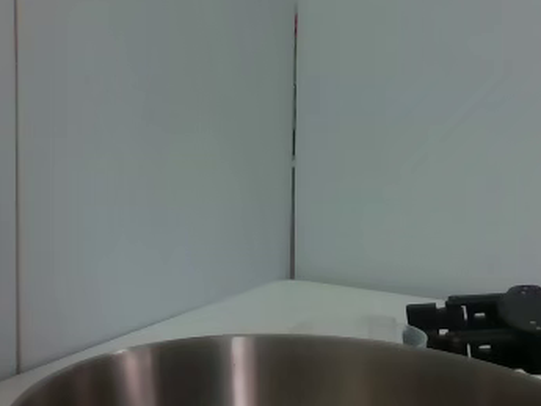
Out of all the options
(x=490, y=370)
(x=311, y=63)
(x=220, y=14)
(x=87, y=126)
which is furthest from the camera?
(x=311, y=63)

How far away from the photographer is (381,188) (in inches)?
37.58

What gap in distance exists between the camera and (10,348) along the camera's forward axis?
66.2cm

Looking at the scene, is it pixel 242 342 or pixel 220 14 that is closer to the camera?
pixel 242 342

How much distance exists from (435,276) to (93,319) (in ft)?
1.169

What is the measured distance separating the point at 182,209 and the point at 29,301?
195 millimetres

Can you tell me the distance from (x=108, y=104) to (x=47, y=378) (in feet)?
1.289

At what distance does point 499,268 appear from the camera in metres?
0.909

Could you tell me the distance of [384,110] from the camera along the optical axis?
37.00 inches

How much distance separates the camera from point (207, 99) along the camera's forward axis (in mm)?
851

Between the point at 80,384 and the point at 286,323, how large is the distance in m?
0.447

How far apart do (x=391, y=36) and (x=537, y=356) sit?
461 mm

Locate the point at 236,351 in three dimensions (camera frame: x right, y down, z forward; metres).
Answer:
(-0.016, 0.068, 0.443)

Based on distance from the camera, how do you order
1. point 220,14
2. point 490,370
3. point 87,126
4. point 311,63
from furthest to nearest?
1. point 311,63
2. point 220,14
3. point 87,126
4. point 490,370

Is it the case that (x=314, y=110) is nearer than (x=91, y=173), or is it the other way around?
(x=91, y=173)

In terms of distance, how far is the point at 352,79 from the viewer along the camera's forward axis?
952 mm

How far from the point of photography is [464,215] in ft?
3.007

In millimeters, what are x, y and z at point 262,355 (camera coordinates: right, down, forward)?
(-4, 70, 445)

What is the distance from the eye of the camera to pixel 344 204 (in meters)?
0.976

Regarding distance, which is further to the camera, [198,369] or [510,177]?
[510,177]

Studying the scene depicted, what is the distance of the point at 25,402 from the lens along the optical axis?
0.353 meters

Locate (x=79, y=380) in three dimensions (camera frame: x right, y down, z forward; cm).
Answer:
(-7.8, 7.2, 38.7)

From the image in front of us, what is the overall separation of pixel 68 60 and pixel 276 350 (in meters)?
0.334
